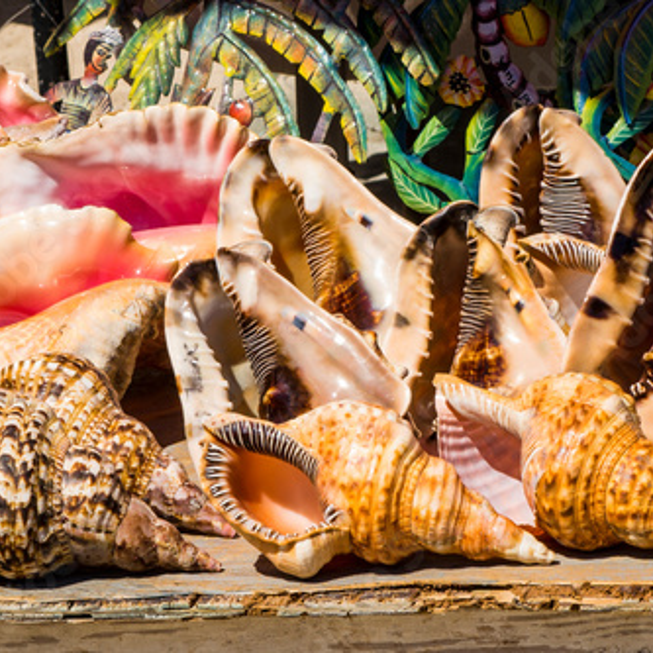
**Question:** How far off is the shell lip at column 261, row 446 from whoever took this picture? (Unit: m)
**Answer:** ~1.045 m

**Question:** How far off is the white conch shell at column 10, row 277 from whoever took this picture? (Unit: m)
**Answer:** ~1.287 m

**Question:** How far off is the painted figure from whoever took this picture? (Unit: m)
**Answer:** ~1.577 m

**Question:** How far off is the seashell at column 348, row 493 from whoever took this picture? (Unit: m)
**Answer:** ~1.025 m

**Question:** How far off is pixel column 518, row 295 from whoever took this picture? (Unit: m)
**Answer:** ~1.172 m

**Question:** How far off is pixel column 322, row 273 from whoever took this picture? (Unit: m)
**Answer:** ~1.275 m

